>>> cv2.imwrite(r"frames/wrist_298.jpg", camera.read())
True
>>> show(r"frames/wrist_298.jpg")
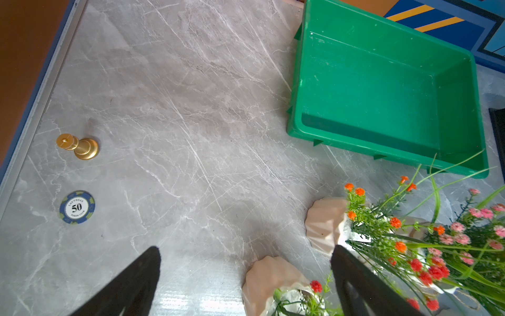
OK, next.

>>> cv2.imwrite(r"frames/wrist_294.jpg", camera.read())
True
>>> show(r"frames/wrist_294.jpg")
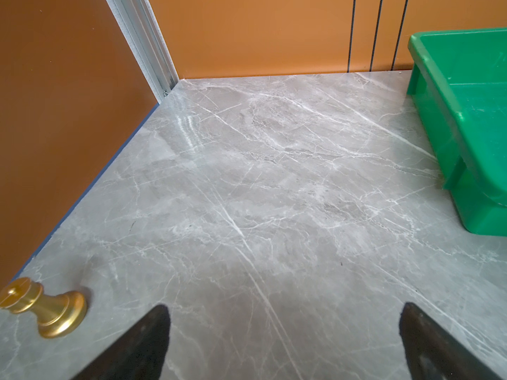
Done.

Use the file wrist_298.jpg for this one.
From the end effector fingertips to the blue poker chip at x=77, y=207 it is 270 millimetres.
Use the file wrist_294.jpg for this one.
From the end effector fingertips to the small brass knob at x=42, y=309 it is 170 millimetres.
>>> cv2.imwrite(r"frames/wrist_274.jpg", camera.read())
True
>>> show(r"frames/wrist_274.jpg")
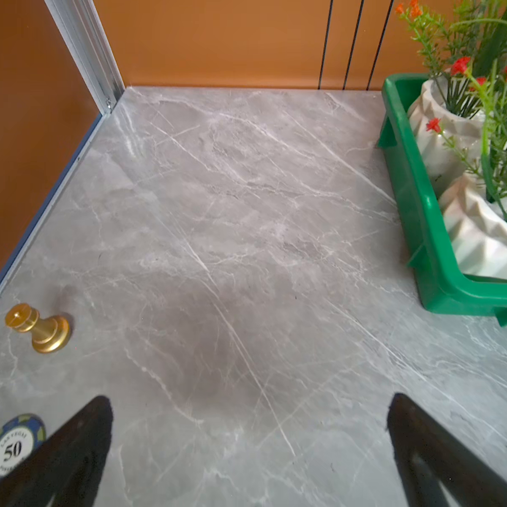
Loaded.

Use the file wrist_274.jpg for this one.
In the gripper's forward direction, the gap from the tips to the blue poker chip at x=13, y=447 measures 56 millimetres.
